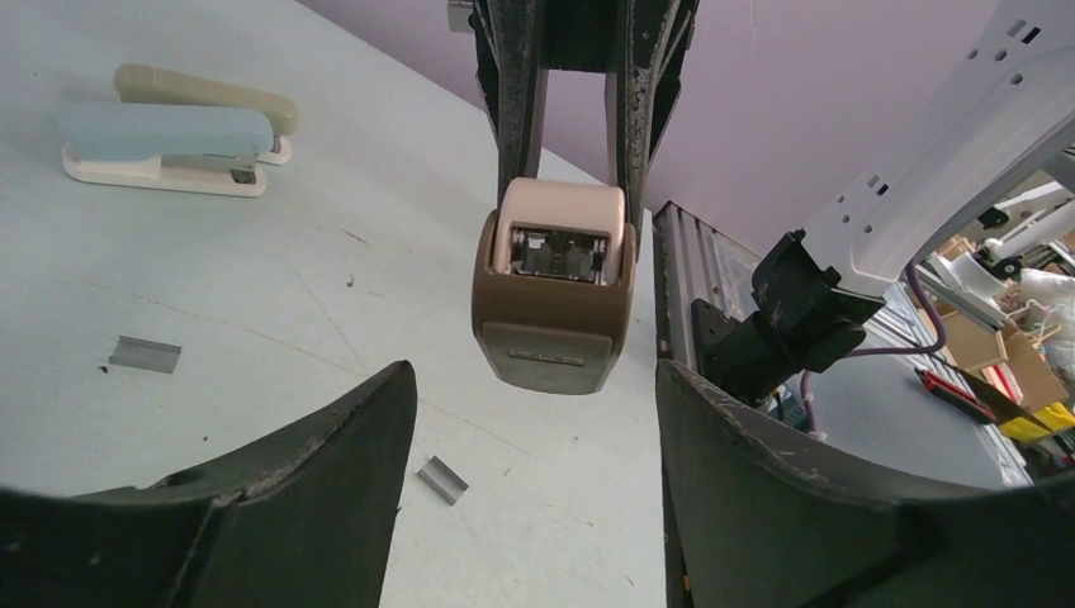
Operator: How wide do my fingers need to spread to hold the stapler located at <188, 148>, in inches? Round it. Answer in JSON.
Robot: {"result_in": 2}
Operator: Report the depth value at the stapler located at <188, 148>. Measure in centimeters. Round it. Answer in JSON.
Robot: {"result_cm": 32}
